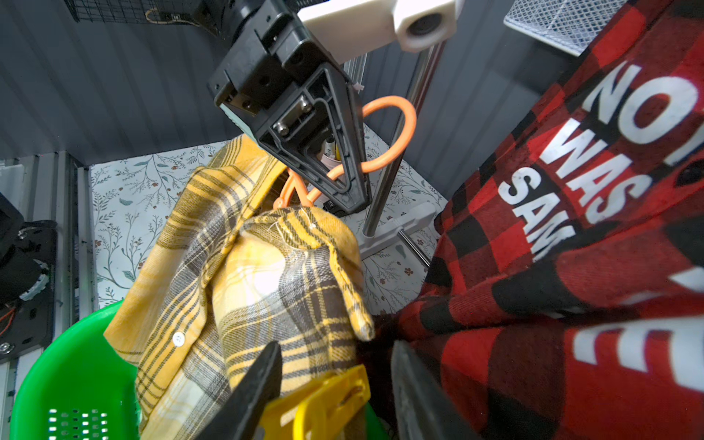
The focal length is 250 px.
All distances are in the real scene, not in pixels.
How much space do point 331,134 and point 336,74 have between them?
3.7 cm

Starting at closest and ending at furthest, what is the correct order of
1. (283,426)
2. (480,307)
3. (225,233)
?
(283,426), (480,307), (225,233)

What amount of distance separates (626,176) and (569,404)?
0.154 metres

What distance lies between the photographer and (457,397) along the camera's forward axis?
15.7cm

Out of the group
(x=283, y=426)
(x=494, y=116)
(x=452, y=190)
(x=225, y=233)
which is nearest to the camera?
(x=283, y=426)

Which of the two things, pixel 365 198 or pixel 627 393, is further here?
pixel 365 198

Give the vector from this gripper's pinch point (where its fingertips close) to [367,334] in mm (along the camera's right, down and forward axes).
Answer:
(11, -2, 12)

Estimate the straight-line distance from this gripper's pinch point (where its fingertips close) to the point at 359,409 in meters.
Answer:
0.018

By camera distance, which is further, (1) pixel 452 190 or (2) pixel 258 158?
(1) pixel 452 190

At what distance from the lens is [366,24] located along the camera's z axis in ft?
0.473

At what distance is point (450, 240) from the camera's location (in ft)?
0.992

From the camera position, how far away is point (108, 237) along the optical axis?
426 mm

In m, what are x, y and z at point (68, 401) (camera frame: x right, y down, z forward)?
(-0.265, 0.168, 0.239)

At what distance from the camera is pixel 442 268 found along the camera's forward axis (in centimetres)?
30.9

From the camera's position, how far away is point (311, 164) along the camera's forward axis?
17.0 cm

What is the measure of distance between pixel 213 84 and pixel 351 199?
102 millimetres

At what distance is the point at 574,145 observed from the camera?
21.2cm

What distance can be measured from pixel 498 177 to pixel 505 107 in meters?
0.293

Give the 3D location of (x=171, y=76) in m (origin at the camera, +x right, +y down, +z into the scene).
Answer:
(-0.377, -0.288, 0.547)

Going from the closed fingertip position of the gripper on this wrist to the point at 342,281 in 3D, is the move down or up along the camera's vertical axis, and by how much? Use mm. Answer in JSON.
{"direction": "up", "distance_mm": 21}

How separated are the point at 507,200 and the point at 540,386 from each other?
17.9 centimetres

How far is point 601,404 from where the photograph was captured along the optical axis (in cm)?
9.3

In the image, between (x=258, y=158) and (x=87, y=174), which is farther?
(x=87, y=174)

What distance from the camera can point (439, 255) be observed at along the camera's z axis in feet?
1.040

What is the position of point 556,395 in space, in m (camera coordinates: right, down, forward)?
(0.095, 0.074, 0.108)

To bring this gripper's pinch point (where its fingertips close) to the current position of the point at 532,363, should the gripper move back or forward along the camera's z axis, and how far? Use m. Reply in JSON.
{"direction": "forward", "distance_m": 0.027}

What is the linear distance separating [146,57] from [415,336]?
0.680 m
